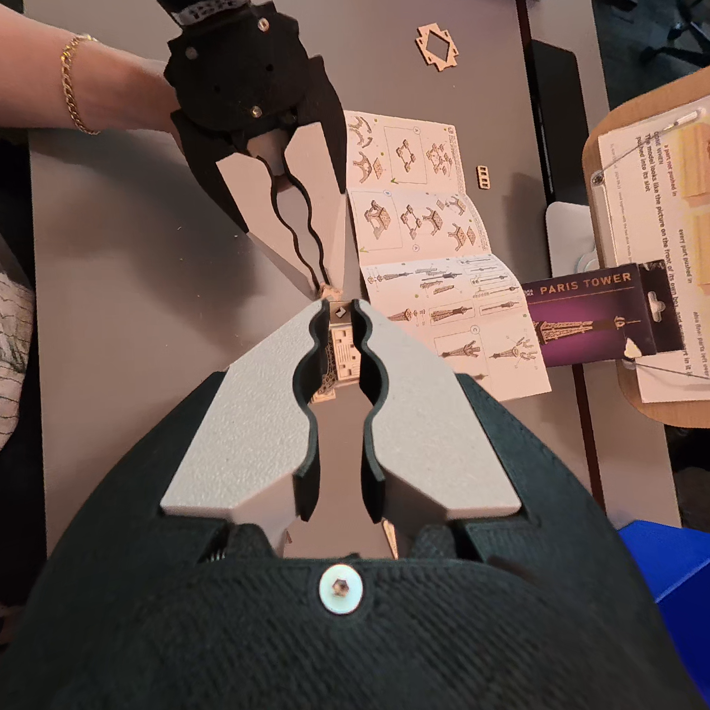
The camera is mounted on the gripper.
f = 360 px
camera-to-surface at (271, 459) distance	0.072 m
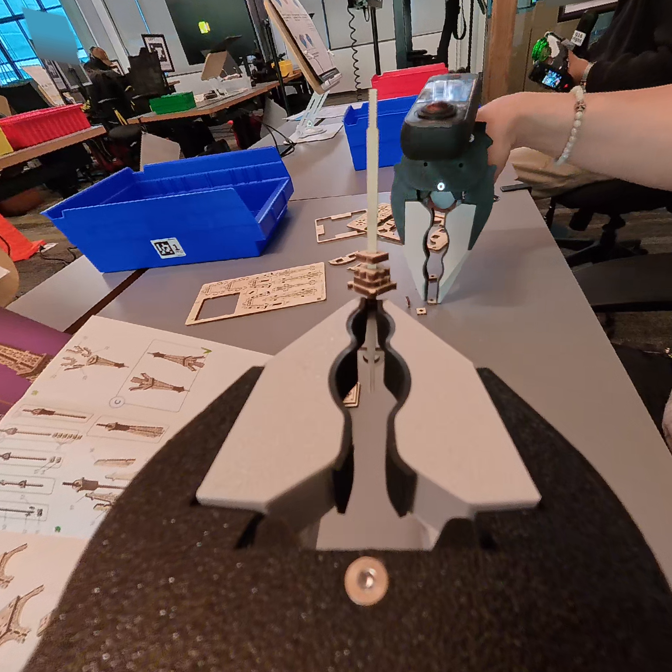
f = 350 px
camera-to-grey table located at (518, 350) distance	0.293 m
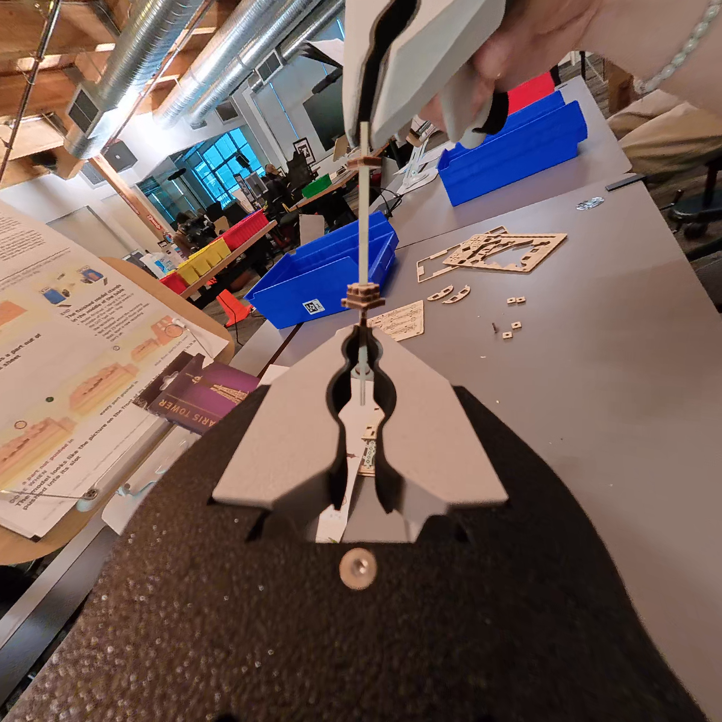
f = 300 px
camera-to-thin pale rod located at (363, 234) distance	0.124 m
